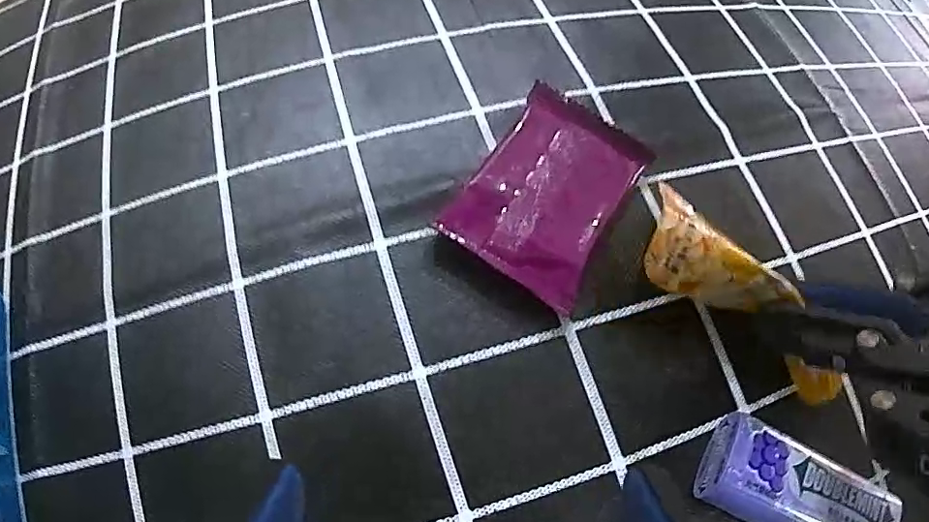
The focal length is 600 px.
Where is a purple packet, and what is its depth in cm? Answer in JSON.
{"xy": [537, 205], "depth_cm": 20.4}
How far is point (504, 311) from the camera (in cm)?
19.6
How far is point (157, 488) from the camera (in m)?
0.17
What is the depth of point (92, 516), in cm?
16.1
